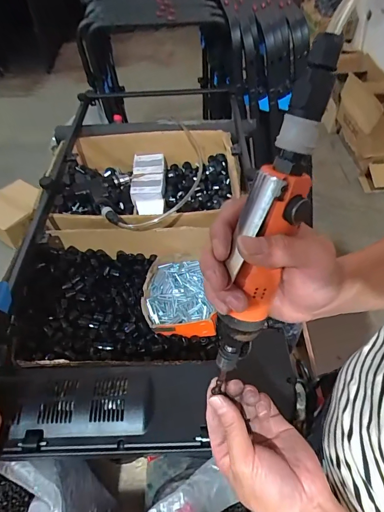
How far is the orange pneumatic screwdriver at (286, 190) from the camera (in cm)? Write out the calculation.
Opposite edges: (343, 42), (218, 360)
True span parallel to the image plane ≈ 24.5 cm
Span in the image = sqrt((343 - 218)^2 + (360 - 42)^2) = 342 px
Focal length ≈ 350 px
Depth = focal length * true span / span in the image = 350 * 24.5 / 342 = 25.1 cm
